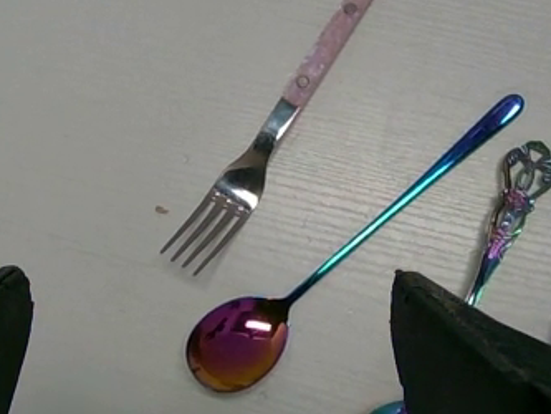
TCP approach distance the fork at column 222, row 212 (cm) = 12.8
